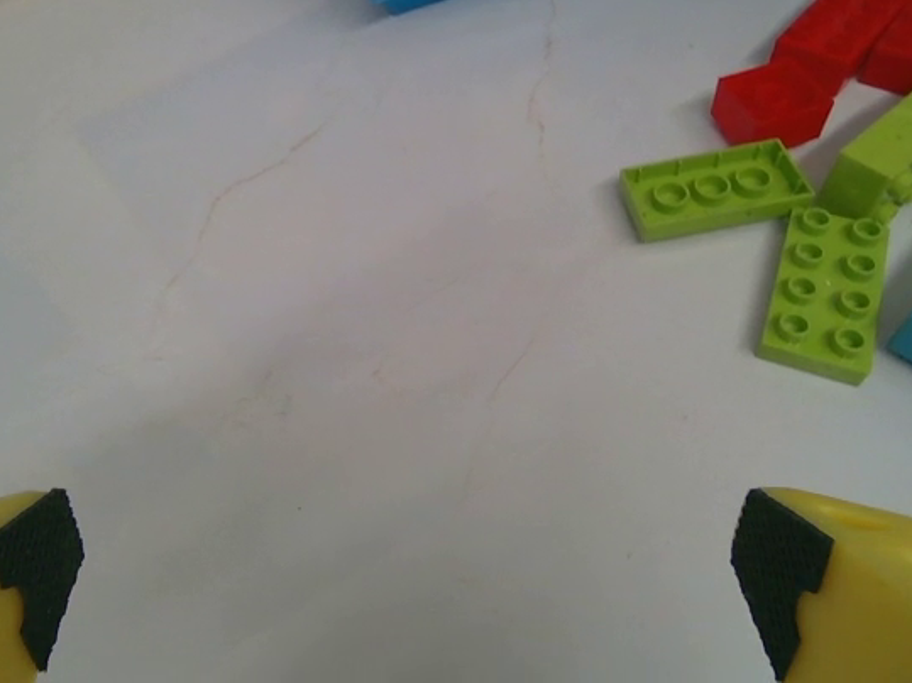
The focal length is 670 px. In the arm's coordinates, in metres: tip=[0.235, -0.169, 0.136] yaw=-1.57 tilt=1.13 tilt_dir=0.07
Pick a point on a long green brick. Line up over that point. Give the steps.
Long green brick: pixel (880, 174)
Where the gripper would land: (471, 662)
Offset right in the image ≈ 0.153 m
Offset up in the image ≈ 0.135 m
Image right, in the arm's axes = (cos(yaw), sin(yaw)) = (cos(-1.57), sin(-1.57)) = (0.001, -1.000)
Image up, in the arm's axes = (-sin(yaw), cos(yaw)) = (1.000, 0.001)
Move = offset right × image right + offset up × image up = 0.153 × (0.001, -1.000) + 0.135 × (1.000, 0.001) = (0.135, -0.153) m
New position = tip + move = (0.235, -0.169) + (0.135, -0.153) = (0.370, -0.322) m
Distance to move = √(0.135² + (-0.153)²) = 0.204 m
Lined up before the move (within 0.02 m)? 0.204 ≥ 0.02, so no
